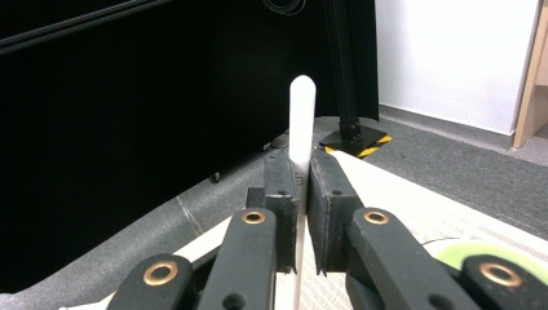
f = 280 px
What is the distance between the camera and the spot at pixel (x=462, y=171)? Measure in centimeters.
=> 128
the spot at pixel (x=453, y=107) further from lens than the spot at pixel (x=433, y=221)
=> yes
Looking at this photo, is the spot at pixel (x=107, y=93) or the spot at pixel (x=290, y=26) farther from where the picture was taken?
=> spot at pixel (x=290, y=26)
Tell me how far into the scene the spot at pixel (x=175, y=39) sits, measured from the camera. Measure in centimeters.
=> 120
Depth estimate for the spot at pixel (x=172, y=71), please. Measure in centimeters.
=> 125
Length of the straight line joining the spot at pixel (x=453, y=107) and the spot at pixel (x=462, y=171)? Measure in centimeters.
=> 37
